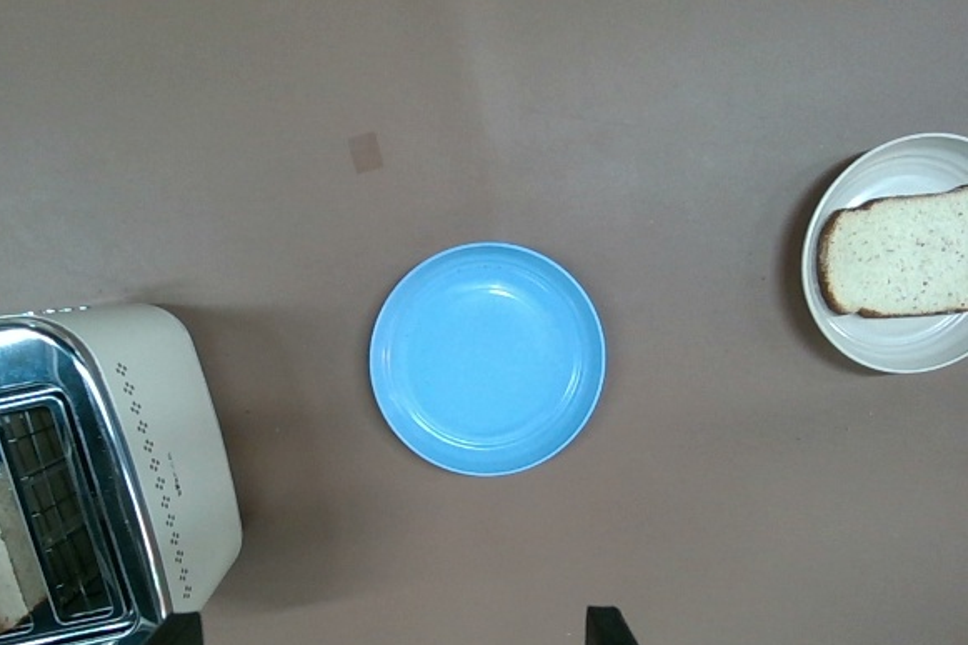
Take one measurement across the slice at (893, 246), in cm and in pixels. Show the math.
Real span ~ 10.0 cm
Endpoints: (893, 197), (893, 315)
Apparent span = 315 - 197 = 118 px
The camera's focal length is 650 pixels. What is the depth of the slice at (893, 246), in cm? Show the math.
Distance = focal length * real span / apparent span = 650 * 10.0 / 118 = 55.1 cm
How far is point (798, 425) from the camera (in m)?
0.58
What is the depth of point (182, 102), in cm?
52.8
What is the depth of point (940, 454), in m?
0.59
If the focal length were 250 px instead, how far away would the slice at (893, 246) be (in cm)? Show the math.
Distance = focal length * real span / apparent span = 250 * 10.0 / 118 = 21.2 cm
